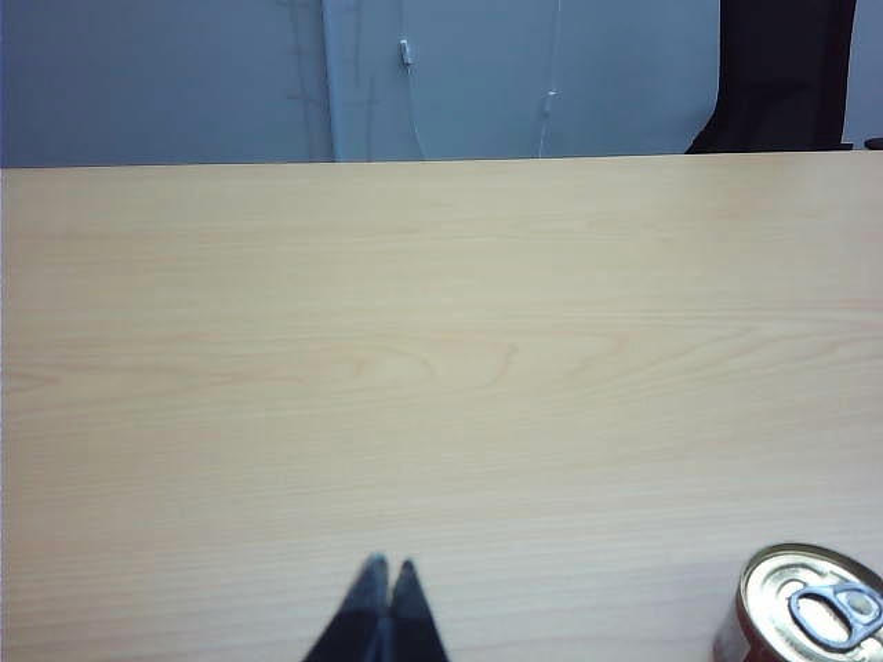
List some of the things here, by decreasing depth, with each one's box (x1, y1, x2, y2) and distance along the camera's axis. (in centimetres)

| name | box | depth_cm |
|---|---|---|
| black office chair | [687, 0, 855, 153] | 138.3 |
| metal tin can | [712, 543, 883, 662] | 20.4 |

